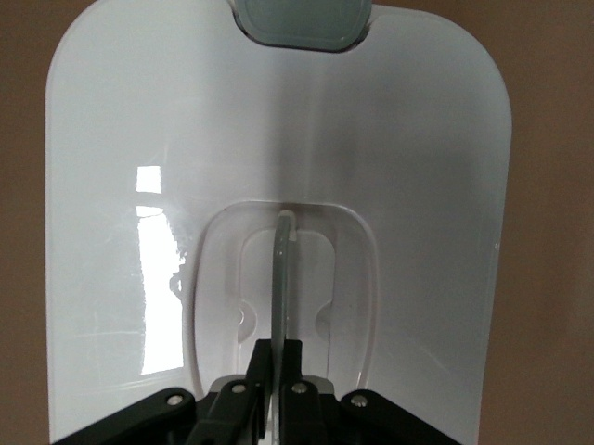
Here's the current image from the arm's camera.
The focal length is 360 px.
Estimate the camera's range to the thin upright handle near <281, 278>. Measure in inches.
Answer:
7.2
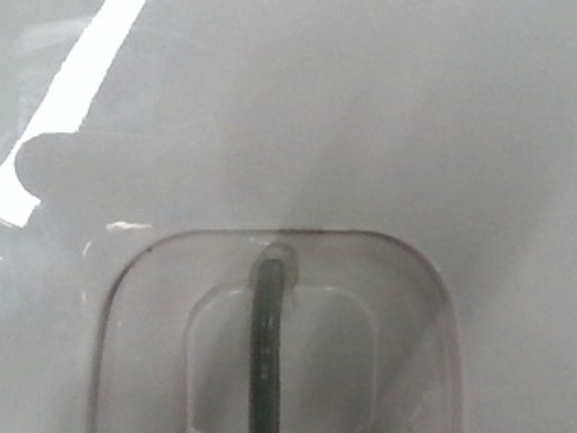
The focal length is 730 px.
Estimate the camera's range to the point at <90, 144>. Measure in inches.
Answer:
7.2
